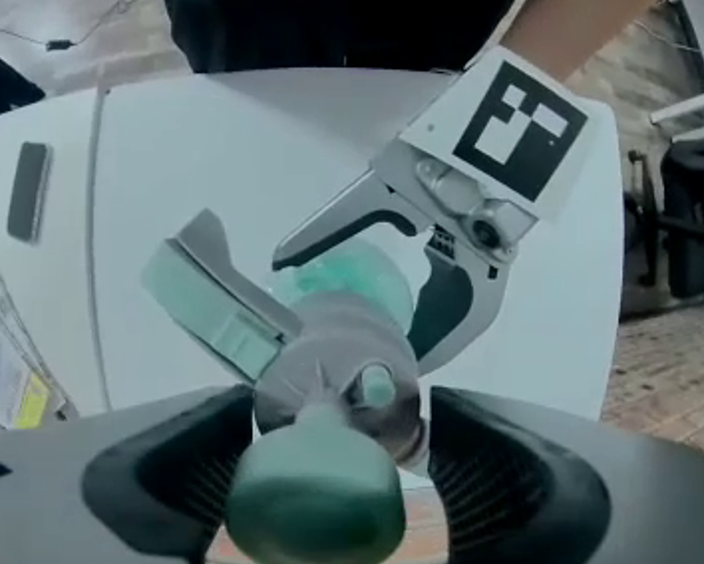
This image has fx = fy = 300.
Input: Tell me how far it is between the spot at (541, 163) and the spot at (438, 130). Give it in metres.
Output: roughly 0.055 m
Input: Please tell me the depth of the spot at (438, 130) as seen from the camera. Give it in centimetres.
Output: roughly 12.8 cm
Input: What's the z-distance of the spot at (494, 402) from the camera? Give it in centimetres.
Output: roughly 7.5 cm
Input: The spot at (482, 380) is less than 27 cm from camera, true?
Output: nope
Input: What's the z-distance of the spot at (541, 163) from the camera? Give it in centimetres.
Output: roughly 12.7 cm
